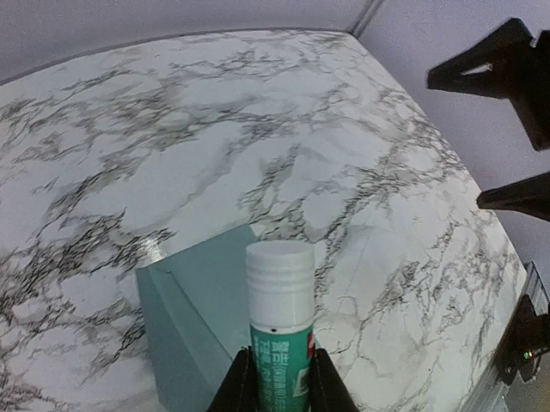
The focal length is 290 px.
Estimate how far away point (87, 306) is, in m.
0.210
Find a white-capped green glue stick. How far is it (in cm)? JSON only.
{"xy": [279, 265], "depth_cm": 7.4}
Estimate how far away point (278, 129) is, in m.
0.374
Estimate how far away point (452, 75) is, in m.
0.149
